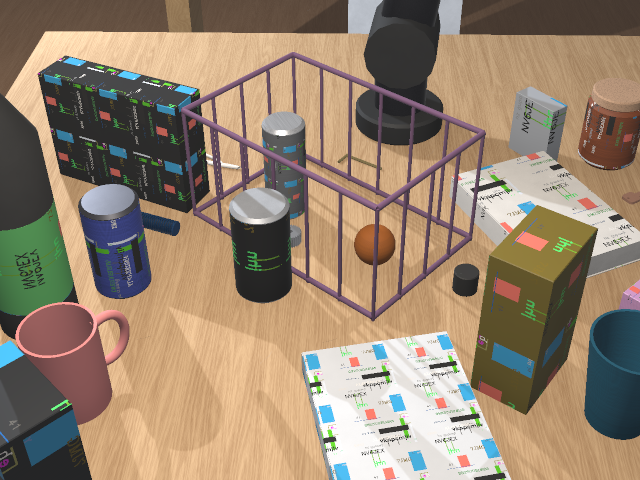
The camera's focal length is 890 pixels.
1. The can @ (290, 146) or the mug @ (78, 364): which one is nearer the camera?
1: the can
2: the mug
2
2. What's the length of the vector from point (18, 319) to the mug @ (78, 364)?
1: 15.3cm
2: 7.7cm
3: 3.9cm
1
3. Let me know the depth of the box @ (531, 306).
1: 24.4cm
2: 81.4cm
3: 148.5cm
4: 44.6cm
2
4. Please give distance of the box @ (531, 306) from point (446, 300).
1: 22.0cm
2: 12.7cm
1
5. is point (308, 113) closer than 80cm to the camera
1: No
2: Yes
1
